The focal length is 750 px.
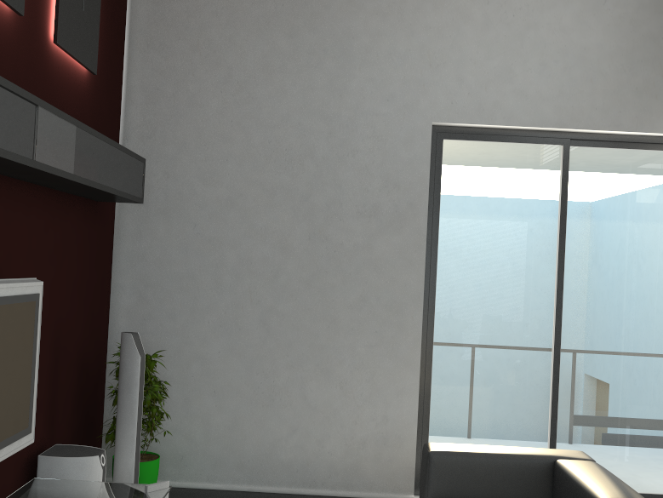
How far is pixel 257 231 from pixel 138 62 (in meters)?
1.50

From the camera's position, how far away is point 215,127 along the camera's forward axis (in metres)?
5.45

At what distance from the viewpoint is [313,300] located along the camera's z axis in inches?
213

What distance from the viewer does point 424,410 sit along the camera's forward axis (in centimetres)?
549

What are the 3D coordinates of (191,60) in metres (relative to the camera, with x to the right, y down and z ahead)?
(-1.02, -1.37, 5.46)

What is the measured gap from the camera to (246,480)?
5386 mm

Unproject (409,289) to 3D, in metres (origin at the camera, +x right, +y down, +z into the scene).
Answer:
(0.56, 0.29, 5.41)

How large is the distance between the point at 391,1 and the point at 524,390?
298cm

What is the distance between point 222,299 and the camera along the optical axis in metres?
5.42

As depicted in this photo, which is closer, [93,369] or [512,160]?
[93,369]

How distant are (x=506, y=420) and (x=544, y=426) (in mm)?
275

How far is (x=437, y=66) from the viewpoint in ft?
17.9

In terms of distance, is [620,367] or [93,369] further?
[620,367]

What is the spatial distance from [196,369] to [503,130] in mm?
2827

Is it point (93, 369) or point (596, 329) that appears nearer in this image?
point (93, 369)

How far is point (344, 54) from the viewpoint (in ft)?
17.9

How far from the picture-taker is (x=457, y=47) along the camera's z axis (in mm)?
5456

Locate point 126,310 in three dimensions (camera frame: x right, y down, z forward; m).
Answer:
(-1.48, 0.44, 5.42)

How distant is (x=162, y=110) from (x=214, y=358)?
1833mm

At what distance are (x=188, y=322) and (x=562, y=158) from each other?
2968 millimetres

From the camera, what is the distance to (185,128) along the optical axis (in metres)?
5.45
